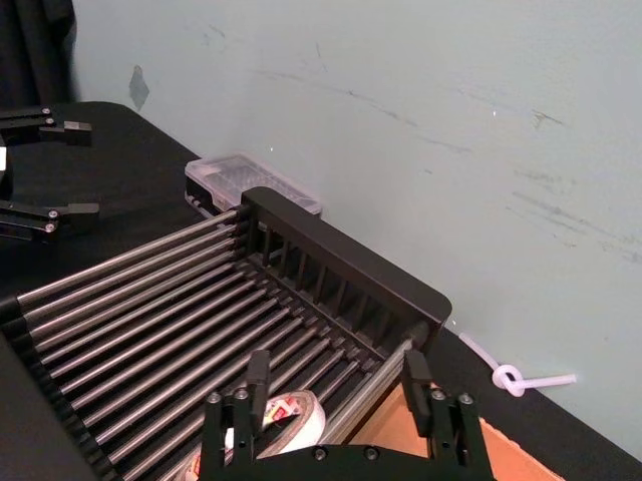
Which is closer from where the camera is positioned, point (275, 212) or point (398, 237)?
point (275, 212)

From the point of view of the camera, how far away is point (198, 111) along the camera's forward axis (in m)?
0.58

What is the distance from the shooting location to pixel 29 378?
0.20 metres

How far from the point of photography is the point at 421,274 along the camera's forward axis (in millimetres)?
402

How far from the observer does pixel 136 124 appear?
0.67 metres

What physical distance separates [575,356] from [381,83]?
0.29 m

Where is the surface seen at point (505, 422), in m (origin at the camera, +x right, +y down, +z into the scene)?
(0.150, 0.145, 0.323)

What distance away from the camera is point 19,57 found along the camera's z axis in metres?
0.75

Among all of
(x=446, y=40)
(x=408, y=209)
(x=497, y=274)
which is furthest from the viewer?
(x=408, y=209)

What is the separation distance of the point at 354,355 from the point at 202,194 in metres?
0.26

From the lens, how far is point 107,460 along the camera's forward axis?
0.23m

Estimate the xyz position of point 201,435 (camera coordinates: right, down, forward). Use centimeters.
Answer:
(-8.3, 12.9, 26.7)

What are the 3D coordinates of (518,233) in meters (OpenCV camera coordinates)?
(0.159, -0.010, 0.321)

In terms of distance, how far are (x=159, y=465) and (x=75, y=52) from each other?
899 mm

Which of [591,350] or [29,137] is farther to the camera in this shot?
[591,350]

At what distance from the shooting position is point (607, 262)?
283mm

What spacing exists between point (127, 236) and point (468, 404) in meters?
0.39

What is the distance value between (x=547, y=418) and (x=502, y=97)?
0.27m

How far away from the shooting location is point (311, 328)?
35.3 cm

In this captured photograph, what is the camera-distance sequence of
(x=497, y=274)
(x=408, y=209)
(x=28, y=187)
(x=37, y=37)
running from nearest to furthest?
(x=497, y=274), (x=408, y=209), (x=28, y=187), (x=37, y=37)

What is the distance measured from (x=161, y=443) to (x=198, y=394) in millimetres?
38

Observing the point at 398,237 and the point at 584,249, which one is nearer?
the point at 584,249

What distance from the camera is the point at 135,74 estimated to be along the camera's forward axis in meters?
0.68
